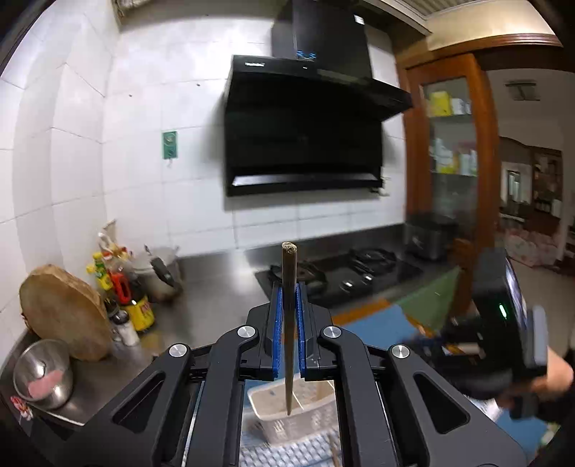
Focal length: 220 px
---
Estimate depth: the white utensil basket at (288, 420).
0.237 meters
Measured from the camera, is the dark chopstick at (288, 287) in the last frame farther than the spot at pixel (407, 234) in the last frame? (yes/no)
No
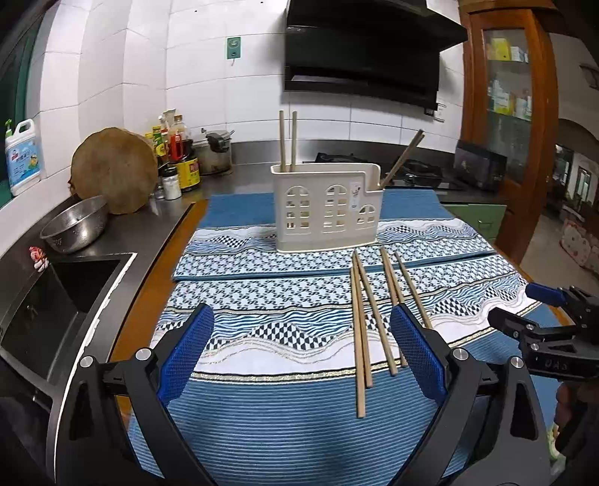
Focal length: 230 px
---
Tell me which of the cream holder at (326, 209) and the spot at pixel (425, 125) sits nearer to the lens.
The cream holder at (326, 209)
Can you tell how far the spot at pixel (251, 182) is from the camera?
0.845 meters
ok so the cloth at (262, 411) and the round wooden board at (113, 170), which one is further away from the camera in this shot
The round wooden board
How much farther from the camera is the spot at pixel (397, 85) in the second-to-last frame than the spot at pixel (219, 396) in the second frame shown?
1.021 meters
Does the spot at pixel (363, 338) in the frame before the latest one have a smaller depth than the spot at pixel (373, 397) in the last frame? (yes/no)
No
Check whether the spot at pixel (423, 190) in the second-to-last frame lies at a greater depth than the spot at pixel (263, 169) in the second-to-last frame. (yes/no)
Yes
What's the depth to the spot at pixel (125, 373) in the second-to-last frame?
0.391 meters
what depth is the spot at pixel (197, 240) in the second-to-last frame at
1.001 meters
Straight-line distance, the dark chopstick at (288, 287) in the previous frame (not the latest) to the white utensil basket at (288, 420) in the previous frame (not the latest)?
0.279 meters
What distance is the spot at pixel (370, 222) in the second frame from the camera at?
0.409 meters
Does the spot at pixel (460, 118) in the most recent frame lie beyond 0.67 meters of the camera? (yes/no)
Yes
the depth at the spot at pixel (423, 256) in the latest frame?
0.391 meters
